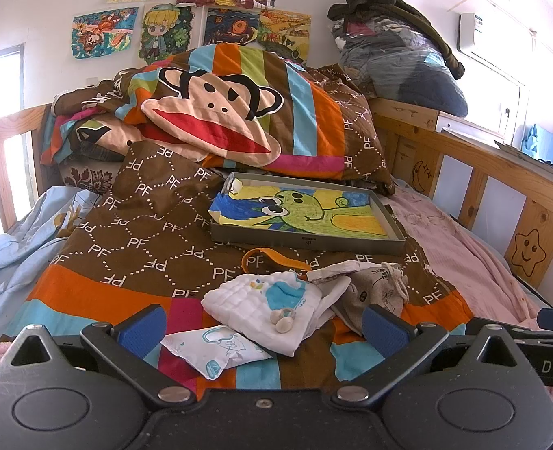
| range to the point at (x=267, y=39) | 1.37 m. |
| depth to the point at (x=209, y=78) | 0.74 m. |
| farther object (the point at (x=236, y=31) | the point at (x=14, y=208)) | The point at (x=236, y=31). |
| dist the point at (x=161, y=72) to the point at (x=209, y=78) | 0.13 m. |
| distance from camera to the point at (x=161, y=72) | 0.70 m. |
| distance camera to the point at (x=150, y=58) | 1.30 m. |
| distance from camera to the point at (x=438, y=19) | 1.37 m. |
